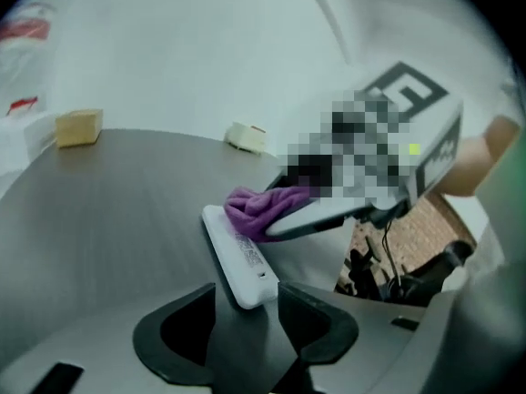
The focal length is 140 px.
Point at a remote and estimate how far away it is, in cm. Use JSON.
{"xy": [237, 255], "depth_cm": 12.8}
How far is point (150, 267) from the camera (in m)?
0.103
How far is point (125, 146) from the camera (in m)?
0.273
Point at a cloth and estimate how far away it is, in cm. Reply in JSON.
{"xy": [261, 208], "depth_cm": 12.7}
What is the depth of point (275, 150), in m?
1.068
